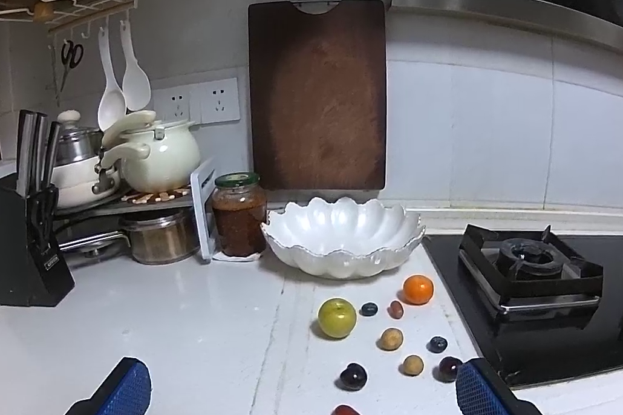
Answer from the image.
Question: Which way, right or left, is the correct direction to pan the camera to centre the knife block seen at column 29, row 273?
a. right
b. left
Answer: b

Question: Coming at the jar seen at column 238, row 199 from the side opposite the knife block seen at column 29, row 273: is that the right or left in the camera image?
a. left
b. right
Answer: b

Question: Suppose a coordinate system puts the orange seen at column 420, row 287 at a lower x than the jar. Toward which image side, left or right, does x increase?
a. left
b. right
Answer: a

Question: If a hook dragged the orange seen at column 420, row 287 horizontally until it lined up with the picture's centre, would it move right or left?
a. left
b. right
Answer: a

